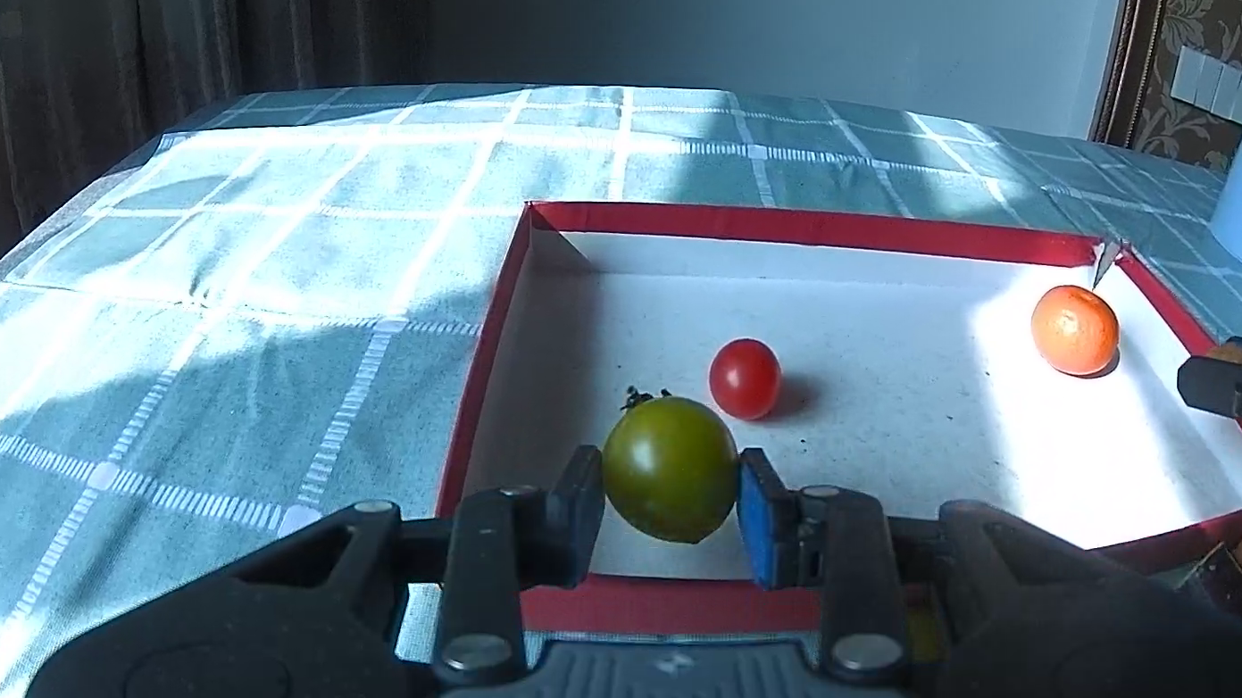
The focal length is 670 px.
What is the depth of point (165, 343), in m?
0.23
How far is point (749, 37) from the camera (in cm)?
107.5
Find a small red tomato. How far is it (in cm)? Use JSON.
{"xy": [745, 379], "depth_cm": 22.4}
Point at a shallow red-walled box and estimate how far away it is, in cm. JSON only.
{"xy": [780, 226], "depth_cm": 30.7}
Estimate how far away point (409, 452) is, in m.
0.21
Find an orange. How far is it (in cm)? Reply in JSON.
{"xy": [1075, 330], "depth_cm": 25.9}
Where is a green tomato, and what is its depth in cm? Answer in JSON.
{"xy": [671, 471], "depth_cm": 13.7}
